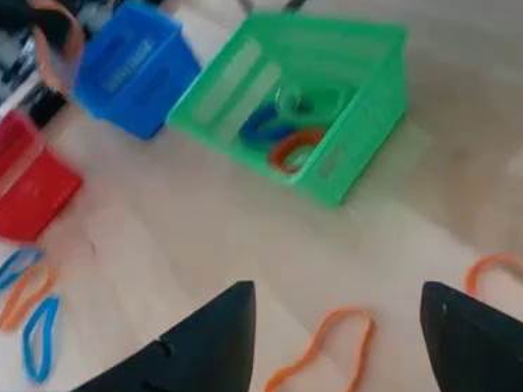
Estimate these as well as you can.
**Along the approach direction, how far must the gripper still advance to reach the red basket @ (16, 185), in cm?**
31.4 cm ahead.

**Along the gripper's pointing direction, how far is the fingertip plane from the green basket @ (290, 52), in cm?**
Roughly 28.4 cm.

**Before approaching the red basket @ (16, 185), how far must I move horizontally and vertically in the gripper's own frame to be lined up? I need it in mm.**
In the end effector's frame, pointing the fingers straight at the red basket @ (16, 185) calls for a shift of 281 mm to the left and 59 mm down.

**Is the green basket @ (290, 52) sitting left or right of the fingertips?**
From what I can see, left.

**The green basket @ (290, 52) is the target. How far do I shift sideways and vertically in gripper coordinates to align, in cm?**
Shift 2.1 cm to the left and 5.7 cm up.

